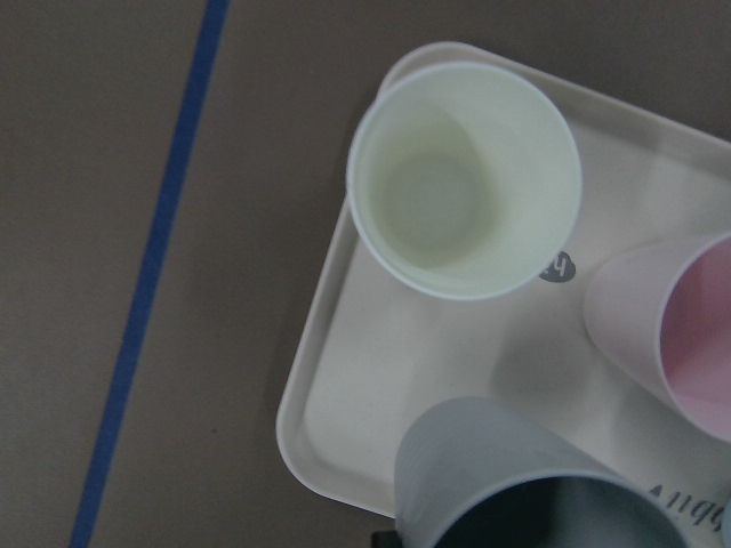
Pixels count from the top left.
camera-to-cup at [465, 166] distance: 10.1 inches
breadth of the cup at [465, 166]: 3.0 inches
